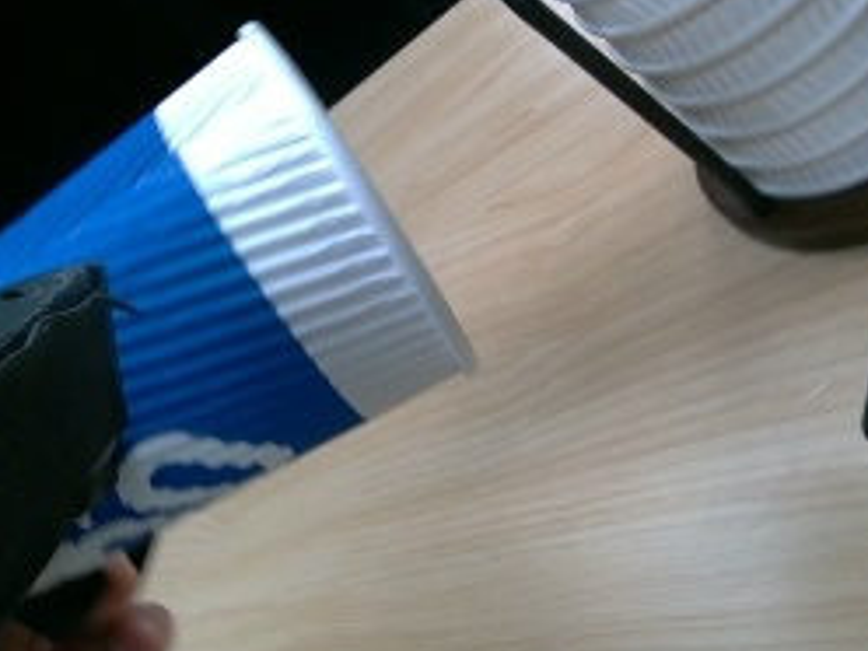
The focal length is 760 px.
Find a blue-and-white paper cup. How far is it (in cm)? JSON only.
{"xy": [288, 330], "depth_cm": 11.7}
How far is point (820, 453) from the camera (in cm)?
19.5
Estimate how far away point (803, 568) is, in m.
0.184
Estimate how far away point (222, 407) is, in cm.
12.0
